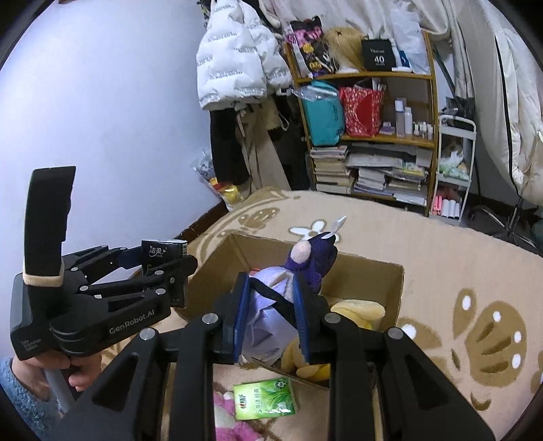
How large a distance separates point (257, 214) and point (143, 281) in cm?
45.6

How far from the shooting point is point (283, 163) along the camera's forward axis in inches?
46.49

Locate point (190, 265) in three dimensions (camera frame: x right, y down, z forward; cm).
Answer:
(-7.3, 3.6, 17.8)

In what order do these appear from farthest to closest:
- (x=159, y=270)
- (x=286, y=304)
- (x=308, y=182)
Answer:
(x=308, y=182), (x=159, y=270), (x=286, y=304)

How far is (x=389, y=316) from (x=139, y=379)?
0.750 ft

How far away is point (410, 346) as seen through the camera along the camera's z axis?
0.054 metres

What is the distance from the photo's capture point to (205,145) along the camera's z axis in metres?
1.207

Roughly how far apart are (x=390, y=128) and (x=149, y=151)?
1297 millimetres

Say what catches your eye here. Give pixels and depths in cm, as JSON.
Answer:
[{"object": "green tissue pack", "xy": [265, 399], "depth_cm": 18.6}, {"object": "yellow plush", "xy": [356, 311], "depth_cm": 15.8}, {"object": "box", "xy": [390, 291], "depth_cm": 22.3}, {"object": "purple plush doll", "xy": [281, 291], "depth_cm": 11.9}]

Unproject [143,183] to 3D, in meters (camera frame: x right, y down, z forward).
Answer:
(-0.706, -0.233, 0.995)

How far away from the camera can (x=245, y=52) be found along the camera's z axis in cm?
65.0

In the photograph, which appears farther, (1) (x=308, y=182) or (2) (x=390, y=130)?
(1) (x=308, y=182)

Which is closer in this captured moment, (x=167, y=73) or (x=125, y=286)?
(x=125, y=286)

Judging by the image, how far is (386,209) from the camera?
44.5cm

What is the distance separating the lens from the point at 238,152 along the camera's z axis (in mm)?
1075

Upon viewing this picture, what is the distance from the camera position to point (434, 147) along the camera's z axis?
0.690 meters

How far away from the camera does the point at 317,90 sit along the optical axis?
2.702ft

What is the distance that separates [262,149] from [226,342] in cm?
113.0
